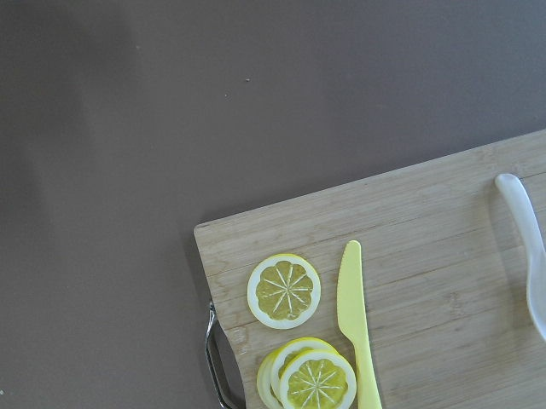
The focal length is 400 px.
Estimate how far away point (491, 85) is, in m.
0.341
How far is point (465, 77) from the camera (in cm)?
33.9
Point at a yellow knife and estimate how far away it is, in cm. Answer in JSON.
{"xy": [351, 310], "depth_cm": 31.3}
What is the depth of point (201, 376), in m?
0.326
